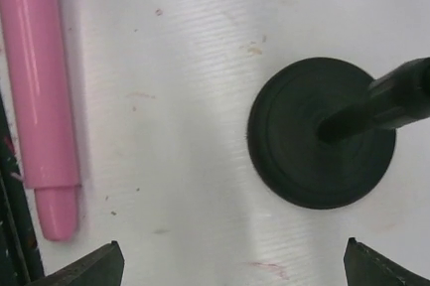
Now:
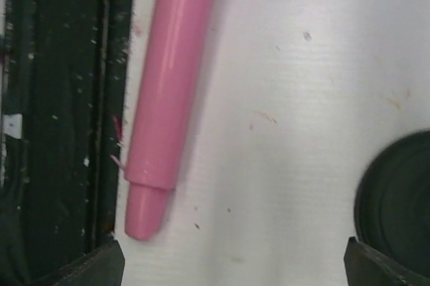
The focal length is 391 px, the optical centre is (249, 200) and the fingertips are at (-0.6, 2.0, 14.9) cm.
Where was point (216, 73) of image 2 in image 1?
[86, 69]
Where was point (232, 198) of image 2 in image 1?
[138, 177]
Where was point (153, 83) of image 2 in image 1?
[24, 92]
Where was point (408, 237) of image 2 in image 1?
[301, 163]
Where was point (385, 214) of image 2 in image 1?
[276, 149]
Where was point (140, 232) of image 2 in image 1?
[58, 233]
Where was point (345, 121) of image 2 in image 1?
[217, 79]
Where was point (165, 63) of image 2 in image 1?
[28, 70]
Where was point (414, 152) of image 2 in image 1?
[282, 88]
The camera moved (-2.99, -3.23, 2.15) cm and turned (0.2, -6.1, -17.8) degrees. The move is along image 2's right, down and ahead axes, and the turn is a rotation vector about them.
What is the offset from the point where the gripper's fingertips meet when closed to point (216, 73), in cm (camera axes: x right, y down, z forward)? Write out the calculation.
In image 1: (86, 69)
Lens distortion: small
Corrected for the turn = (86, 69) rotated by (-0.2, 6.1, 17.8) degrees = (178, 39)
Shift in x = 178 - 216 = -38 px
Pixels from centre = 178 - 249 = -71 px
Depth = (focal length × move right - pixels from centre × move ahead) / shift = (391 × (-2.99) - (-71) × 2.15) / (-38) = (-1169.09 - (-152.65)) / (-38) = -1016.44 / (-38) = 26.7 cm
Right of the camera = (x - centre x) × depth / focal length = (216 - 249) × 26.7 / 391 = -2.3 cm
Down from the camera = (y - centre y) × depth / focal length = (73 - 200) × 26.7 / 391 = -8.7 cm
Offset = (right, down, depth) - fingertips = (-2.3, -8.7, 26.7) - (-0.6, 2.0, 14.9) = (-1.7, -10.7, 11.8) cm
Would closing now pinch that exact spot? no
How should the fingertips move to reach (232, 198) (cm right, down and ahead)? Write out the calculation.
In image 1: (138, 177)
Lens distortion: small
Corrected for the turn = (138, 177) rotated by (-0.2, 6.1, 17.8) degrees = (193, 153)
Shift in y = 153 - 198 = -45 px
Pixels from centre = 153 - 200 = -47 px
Depth = (focal length × move down - pixels from centre × move ahead) / shift = (391 × (-3.23) - (-47) × 2.15) / (-45) = (-1262.93 - (-101.05)) / (-45) = -1161.88 / (-45) = 25.8 cm
Right of the camera = (x - centre x) × depth / focal length = (232 - 249) × 25.8 / 391 = -1.1 cm
Down from the camera = (y - centre y) × depth / focal length = (198 - 200) × 25.8 / 391 = -0.1 cm
Offset = (right, down, depth) - fingertips = (-1.1, -0.1, 25.8) - (-0.6, 2.0, 14.9) = (-0.5, -2.1, 10.9) cm
Would closing now pinch that exact spot? no
